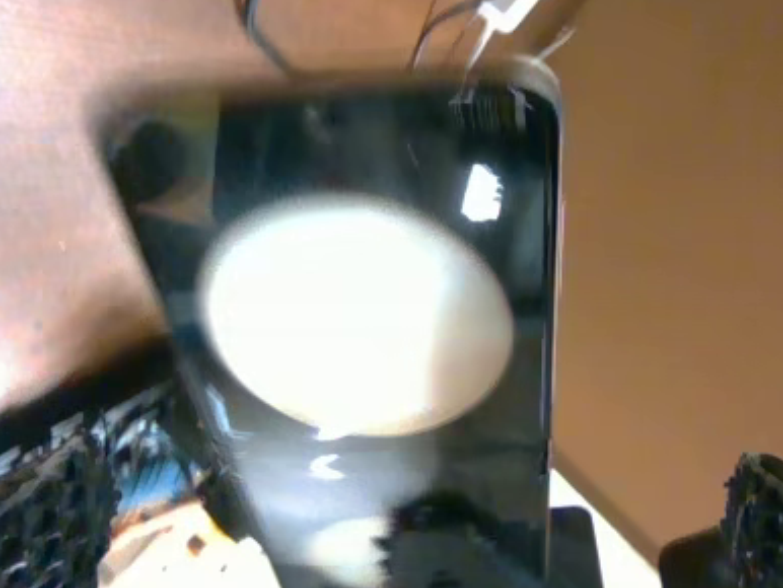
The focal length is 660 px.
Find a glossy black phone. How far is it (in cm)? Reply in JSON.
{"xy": [374, 292], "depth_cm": 11.5}
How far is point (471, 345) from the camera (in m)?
0.121
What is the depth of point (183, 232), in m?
0.107
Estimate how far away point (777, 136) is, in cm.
84.5
